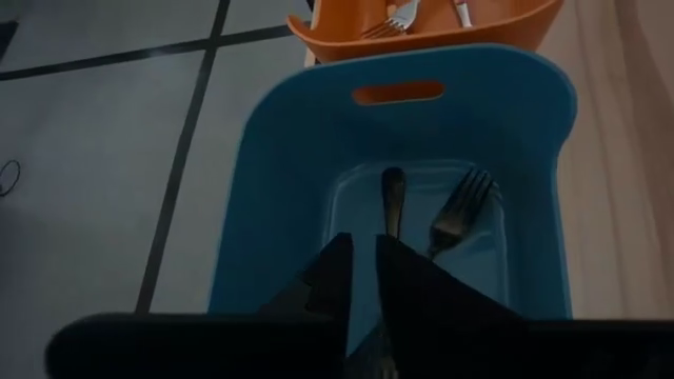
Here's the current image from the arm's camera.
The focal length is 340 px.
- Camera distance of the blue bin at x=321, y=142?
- That's 27.5 centimetres.
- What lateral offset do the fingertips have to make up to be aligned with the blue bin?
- Around 2.5 centimetres left.
